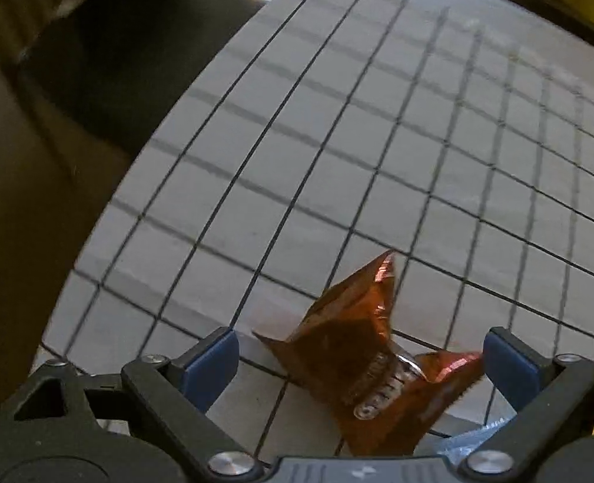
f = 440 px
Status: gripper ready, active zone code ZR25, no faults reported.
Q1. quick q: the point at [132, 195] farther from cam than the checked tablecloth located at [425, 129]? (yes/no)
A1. no

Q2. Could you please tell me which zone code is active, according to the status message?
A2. The active zone code is ZR25.

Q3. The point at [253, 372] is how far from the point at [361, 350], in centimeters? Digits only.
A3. 7.4

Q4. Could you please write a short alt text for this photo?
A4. A shiny wrapper rests on a grid-patterned tablecloth between two gripper fingers.

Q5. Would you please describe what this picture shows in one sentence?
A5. The picture shows a gripper with blue-padded fingers close to a crumpled, shiny packet on a table covered with a white cloth with dark grid lines.

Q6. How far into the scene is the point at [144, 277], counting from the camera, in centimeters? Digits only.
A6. 24.2

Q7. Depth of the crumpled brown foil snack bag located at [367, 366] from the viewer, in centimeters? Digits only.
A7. 18.0

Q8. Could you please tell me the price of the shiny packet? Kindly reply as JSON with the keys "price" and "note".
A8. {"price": null, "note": "Sorry, the price can't be told from this photo."}

